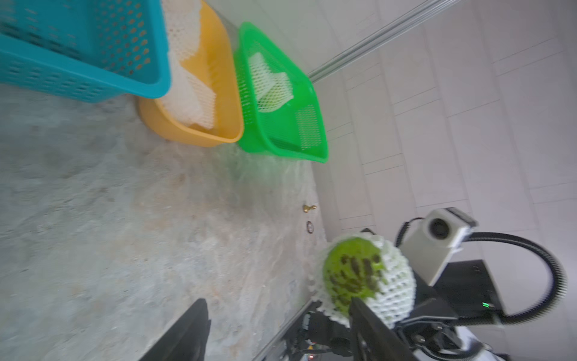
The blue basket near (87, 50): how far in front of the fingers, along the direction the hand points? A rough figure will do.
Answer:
Only counting the approach direction, the blue basket is forward of the fingertip plane by 230 mm.
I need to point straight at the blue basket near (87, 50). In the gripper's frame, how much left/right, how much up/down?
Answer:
To line the gripper up with the blue basket near (87, 50) in its own frame, it should move 235 mm left and 119 mm up.
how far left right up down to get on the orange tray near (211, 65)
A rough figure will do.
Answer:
The lateral and vertical move bringing the gripper in line with the orange tray is 134 mm left and 112 mm up.
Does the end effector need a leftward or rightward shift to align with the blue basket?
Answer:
The lateral correction needed for the blue basket is to the left.
